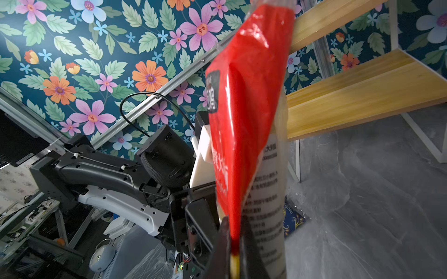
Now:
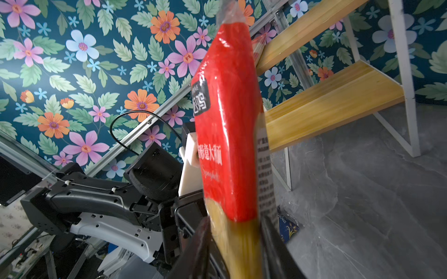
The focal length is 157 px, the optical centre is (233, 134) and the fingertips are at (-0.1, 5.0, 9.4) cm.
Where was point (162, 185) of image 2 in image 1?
[173, 171]
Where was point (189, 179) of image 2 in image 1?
[201, 173]
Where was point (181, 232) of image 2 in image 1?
[189, 228]
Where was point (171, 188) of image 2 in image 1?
[182, 174]
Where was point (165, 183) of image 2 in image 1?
[176, 168]
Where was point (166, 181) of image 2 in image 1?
[178, 167]
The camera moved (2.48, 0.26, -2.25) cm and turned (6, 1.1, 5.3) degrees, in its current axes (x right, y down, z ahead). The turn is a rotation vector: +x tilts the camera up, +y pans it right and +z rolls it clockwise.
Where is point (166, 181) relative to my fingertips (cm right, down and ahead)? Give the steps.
In image 1: (178, 167)
Lens distortion: small
Without the rotation = (178, 167) rotated by (-6, -1.1, -5.3) degrees = (177, 190)
Parallax in x = 177 - 166 = 11 px
Pixels from centre = 177 - 233 = -56 px
Depth = (focal length * move right - pixels from centre * move ahead) / parallax = (157 * 2.48 - (-56) * (-2.25)) / 11 = (389.36 - 126) / 11 = 263.36 / 11 = 23.9 cm
Right of the camera: about -10.3 cm
Down from the camera: about 6.8 cm
From the fingertips = (right, down, depth) - fingertips = (-10.3, 6.8, 23.9) - (-0.1, 5.0, 9.4) = (-10.2, 1.8, 14.5) cm
Between the fingers? no
